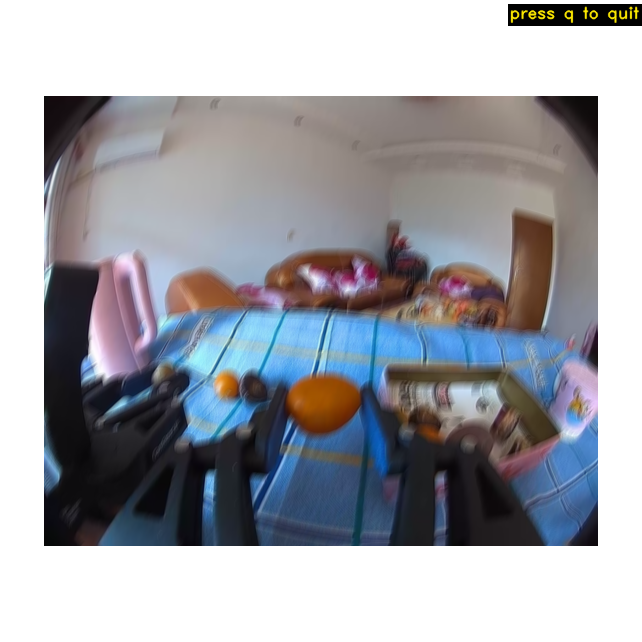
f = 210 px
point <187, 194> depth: 149 cm.
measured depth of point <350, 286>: 241 cm.
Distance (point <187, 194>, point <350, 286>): 211 cm.
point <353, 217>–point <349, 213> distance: 14 cm.
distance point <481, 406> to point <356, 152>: 422 cm.
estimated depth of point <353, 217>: 318 cm.
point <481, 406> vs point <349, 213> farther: Point <349, 213>.
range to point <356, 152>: 275 cm.
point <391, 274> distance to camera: 373 cm.
